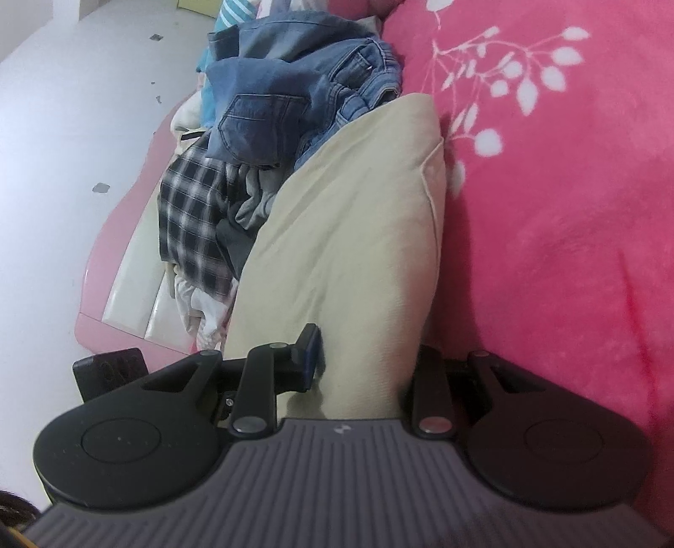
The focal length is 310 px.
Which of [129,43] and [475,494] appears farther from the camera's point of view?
[129,43]

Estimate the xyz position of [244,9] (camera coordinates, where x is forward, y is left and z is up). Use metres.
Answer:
(0.498, 0.213, 0.539)

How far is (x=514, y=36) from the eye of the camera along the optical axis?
0.135 metres

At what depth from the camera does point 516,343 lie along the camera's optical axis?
3.55 inches

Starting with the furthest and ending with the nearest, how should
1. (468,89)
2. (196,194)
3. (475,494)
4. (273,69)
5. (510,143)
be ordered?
(196,194) > (273,69) > (468,89) > (510,143) > (475,494)

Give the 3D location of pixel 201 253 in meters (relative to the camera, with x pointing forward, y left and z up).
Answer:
(0.565, 0.273, 0.011)

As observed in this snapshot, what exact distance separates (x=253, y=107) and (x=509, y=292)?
1.222ft

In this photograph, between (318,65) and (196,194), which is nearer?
(318,65)

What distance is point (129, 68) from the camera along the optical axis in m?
1.323

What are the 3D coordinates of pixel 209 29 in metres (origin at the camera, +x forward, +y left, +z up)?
(1.712, 0.987, 1.690)

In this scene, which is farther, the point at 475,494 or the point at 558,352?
the point at 558,352

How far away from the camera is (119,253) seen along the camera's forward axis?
1.047 metres

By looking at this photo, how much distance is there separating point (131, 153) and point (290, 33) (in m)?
1.343

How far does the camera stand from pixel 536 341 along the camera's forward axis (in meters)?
0.083

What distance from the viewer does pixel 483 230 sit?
12.3 cm

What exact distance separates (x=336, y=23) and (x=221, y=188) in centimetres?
35.0

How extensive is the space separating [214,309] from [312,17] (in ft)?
1.826

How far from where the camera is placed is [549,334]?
80 millimetres

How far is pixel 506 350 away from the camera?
0.304ft

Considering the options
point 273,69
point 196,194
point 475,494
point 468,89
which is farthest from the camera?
point 196,194

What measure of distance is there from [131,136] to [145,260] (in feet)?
2.358

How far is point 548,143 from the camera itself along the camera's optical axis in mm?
102

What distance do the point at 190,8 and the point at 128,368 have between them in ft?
8.618
